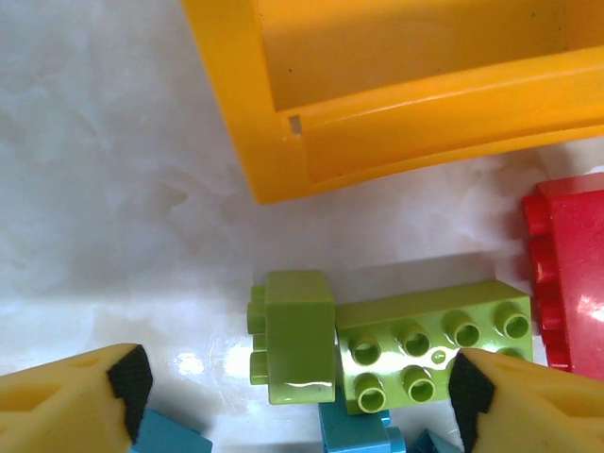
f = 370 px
Prompt: If a loop walks image rows from top to bottom, which of the red brick @ (566, 274) or the long lime brick @ (434, 344) does it hit first?
Response: the red brick

Prompt: In the image, which direction should the small lime brick @ (297, 335) be nudged to increase its distance from the red brick @ (566, 274), right or left?
Response: left

Prompt: If you sort the red brick @ (566, 274) and the long lime brick @ (434, 344) by x ascending, which is at index 0, the red brick @ (566, 274) or the long lime brick @ (434, 344)?
Response: the long lime brick

Prompt: Sweeping the small lime brick @ (297, 335) farther from the long lime brick @ (434, 344): fingers go on which side of the small lime brick @ (297, 335), right or left, in the camera view?
Response: right

Prompt: With pixel rows counted downward from the top edge, which has the smaller row number, the red brick @ (566, 274) or the long lime brick @ (434, 344)?
Response: the red brick

